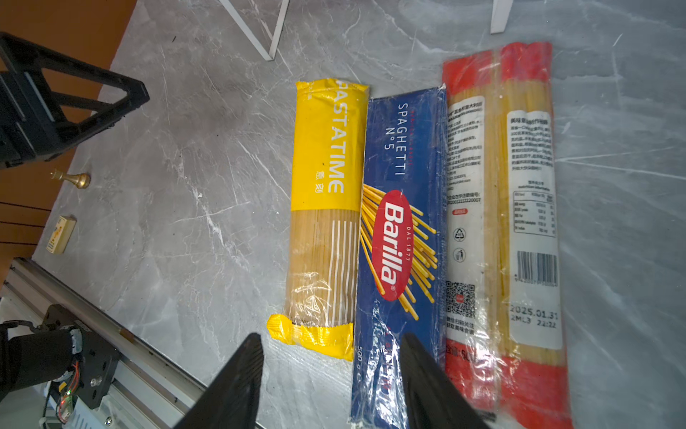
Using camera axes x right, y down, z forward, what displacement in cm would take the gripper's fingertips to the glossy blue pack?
5.5, -3.9, 10.2
